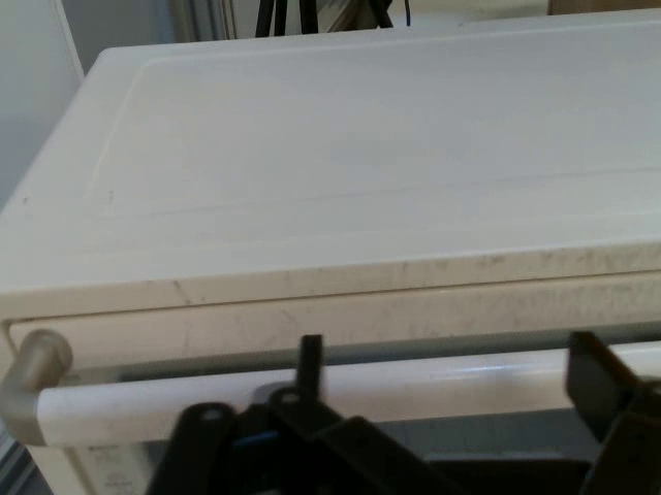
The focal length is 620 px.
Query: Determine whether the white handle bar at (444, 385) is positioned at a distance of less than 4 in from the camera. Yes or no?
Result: No.
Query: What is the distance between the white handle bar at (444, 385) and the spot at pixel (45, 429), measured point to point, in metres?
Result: Approximately 0.15 m.
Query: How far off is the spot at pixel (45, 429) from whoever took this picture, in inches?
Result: Approximately 9 in.
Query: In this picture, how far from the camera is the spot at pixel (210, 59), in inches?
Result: Approximately 19 in.
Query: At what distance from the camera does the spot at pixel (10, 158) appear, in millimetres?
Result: Approximately 689 mm.
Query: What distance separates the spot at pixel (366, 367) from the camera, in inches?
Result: Approximately 10 in.
